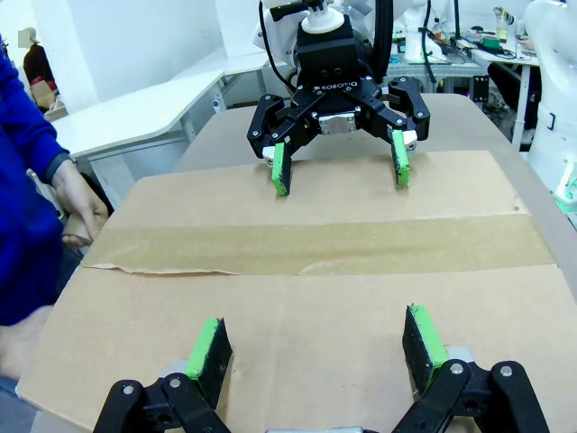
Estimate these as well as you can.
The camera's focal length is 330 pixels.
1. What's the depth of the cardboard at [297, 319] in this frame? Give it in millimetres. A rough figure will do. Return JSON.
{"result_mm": 155}
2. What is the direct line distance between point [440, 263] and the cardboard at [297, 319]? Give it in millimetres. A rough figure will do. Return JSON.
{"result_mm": 83}
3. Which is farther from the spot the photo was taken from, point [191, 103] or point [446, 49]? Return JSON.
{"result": "point [446, 49]"}
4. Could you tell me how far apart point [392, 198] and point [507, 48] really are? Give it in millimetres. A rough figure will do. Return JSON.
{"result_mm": 1830}
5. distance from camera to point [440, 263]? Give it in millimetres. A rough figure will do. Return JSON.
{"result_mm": 165}
